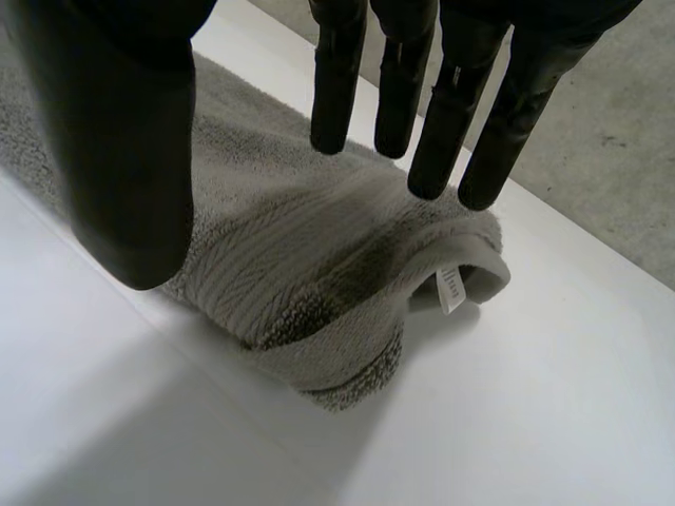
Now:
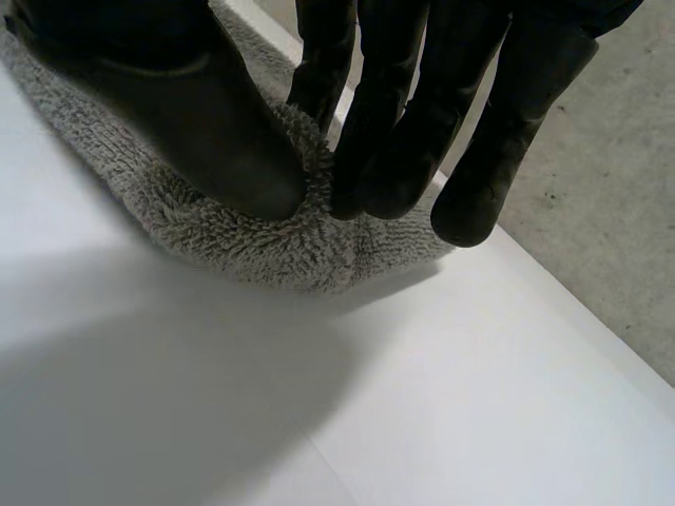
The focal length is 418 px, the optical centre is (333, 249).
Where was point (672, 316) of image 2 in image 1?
[585, 170]
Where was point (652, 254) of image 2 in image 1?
[560, 113]
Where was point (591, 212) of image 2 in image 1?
[500, 84]
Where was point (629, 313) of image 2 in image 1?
[548, 175]
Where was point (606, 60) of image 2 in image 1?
out of view
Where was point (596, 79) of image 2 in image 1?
out of view
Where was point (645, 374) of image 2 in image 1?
[563, 228]
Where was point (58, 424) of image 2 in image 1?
out of view
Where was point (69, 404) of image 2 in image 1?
out of view
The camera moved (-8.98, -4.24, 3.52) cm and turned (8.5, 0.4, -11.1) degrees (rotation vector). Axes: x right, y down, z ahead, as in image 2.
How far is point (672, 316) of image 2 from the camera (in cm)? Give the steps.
Match in image 1: (585, 170)
Lens distortion: small
Without the rotation = (585, 170) rotated by (-8.5, -0.4, 11.1) degrees = (583, 282)
Disparity in x = 583 − 672 = -89 px
Pixels from centre = 583 − 333 = 250 px
Depth = (focal length × move right − pixels from centre × move ahead) / disparity = (418 × (-8.98) − 250 × 3.52) / (-89) = (-3753.64 − 880) / (-89) = -4633.64 / (-89) = 52.1 cm
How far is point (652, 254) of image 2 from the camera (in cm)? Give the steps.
Match in image 1: (560, 113)
Lens distortion: small
Without the rotation = (560, 113) rotated by (-8.5, -0.4, 11.1) degrees = (565, 223)
Disparity in x = 565 − 652 = -87 px
Pixels from centre = 565 − 333 = 232 px
Depth = (focal length × move right − pixels from centre × move ahead) / disparity = (418 × (-8.98) − 232 × 3.52) / (-87) = (-3753.64 − 816.64) / (-87) = -4570.28 / (-87) = 52.5 cm
